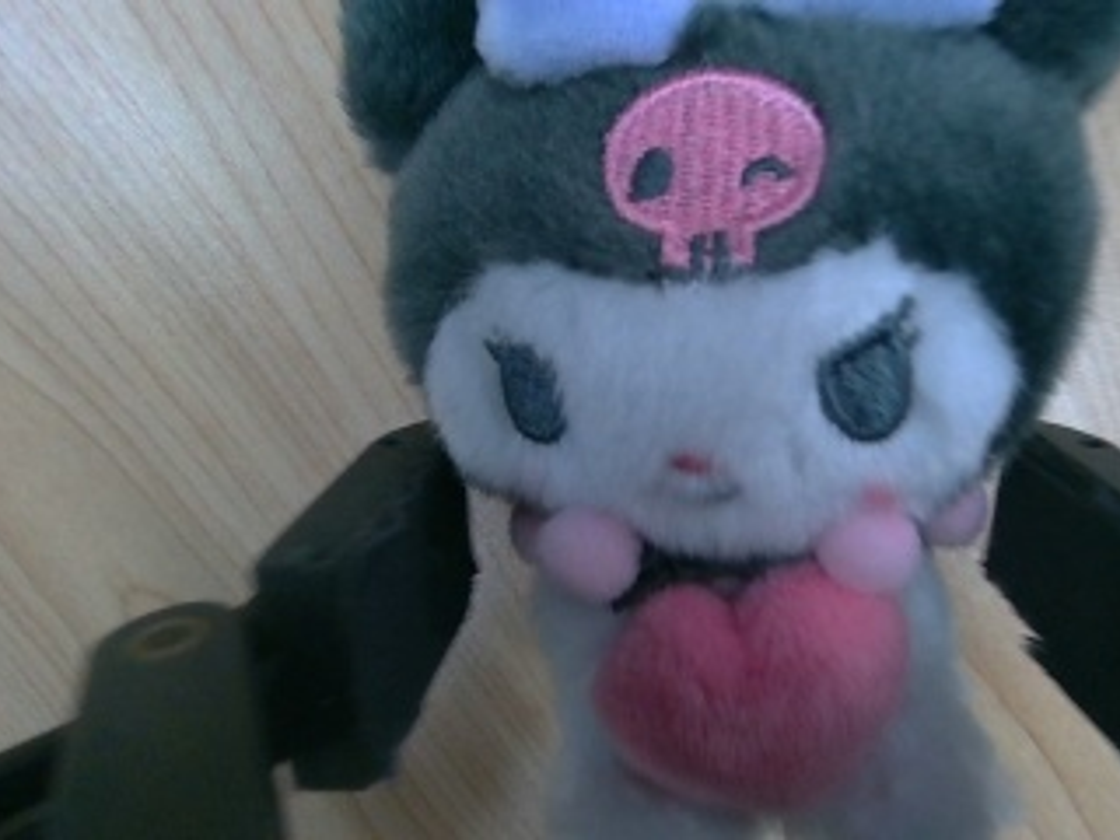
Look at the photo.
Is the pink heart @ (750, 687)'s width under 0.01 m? No.
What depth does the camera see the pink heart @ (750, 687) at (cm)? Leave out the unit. 6.0
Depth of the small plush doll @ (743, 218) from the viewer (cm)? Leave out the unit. 5.5
